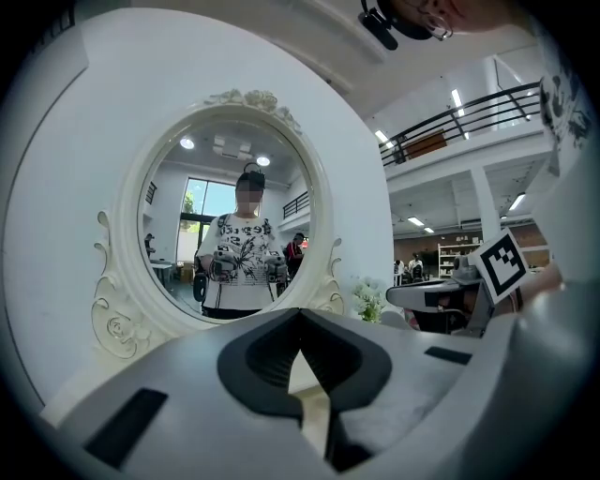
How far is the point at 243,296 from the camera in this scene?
12.09 inches

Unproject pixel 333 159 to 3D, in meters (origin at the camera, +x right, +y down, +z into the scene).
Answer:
(0.131, -0.316, 0.506)

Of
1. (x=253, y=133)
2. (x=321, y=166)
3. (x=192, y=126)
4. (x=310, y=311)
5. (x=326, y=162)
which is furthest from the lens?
(x=326, y=162)

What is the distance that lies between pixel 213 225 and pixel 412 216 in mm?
5480

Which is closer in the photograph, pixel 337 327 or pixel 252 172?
pixel 337 327

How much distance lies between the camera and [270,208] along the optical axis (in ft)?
1.224

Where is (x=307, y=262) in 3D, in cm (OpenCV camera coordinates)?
(2.2, 6.1, 38.9)

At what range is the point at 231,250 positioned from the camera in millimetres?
310

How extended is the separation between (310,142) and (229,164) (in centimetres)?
26.6

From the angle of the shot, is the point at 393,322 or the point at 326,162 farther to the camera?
the point at 393,322

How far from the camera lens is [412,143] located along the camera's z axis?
2211mm

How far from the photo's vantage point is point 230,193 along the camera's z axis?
32.5 cm

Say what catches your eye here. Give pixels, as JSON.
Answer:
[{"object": "balcony railing", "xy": [468, 117]}]

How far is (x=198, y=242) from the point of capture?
0.276 m

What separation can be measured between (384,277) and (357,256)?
0.319 meters

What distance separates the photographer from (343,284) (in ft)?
1.503

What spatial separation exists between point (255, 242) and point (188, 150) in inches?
11.66

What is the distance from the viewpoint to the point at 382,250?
2.278 feet
